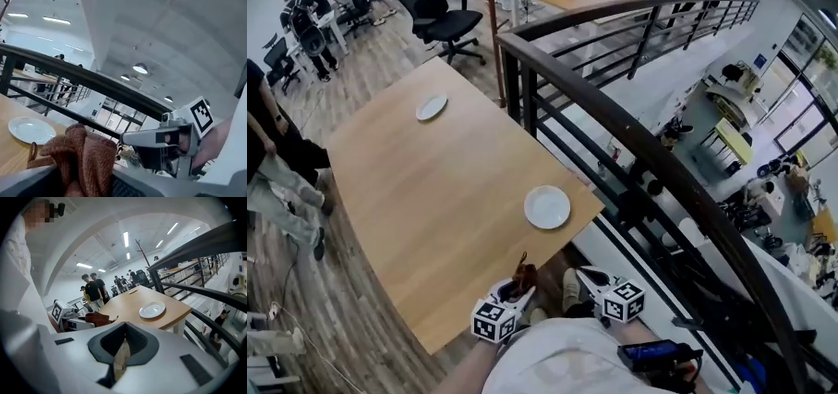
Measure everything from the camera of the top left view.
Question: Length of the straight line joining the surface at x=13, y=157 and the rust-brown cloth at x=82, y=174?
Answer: 0.208 m or so.

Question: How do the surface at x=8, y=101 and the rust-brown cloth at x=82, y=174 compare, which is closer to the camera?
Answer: The rust-brown cloth at x=82, y=174 sits closer.

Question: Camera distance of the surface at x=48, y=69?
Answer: 0.472 m from the camera.

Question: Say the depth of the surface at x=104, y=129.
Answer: 0.583 m from the camera.

